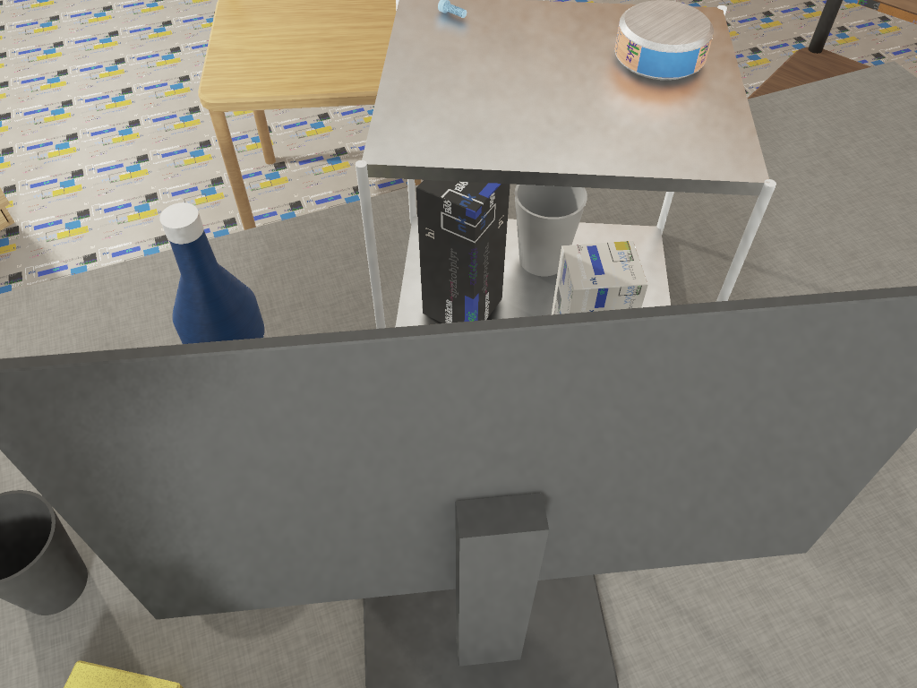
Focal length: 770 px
Operator: The bolt at pixel (450, 8) and the cup at pixel (53, 565): which is further from the camera?
Robot: the bolt
Operator: Is the surface at (781, 497) nearer to the camera than the can at pixel (664, 39), or the other way round?
Robot: the surface at (781, 497)
Operator: Find which of the surface at (876, 615) and the surface at (784, 275) lies farther from the camera.
Robot: the surface at (784, 275)
Operator: What's the distance to the surface at (199, 406) from the camera position?
Robot: 37.6 cm
Operator: How far does the camera sit from the surface at (424, 341)?
Robot: 35.5 cm
Operator: Which is nearer in depth, the surface at (582, 581) or the surface at (201, 605)?
Robot: the surface at (201, 605)
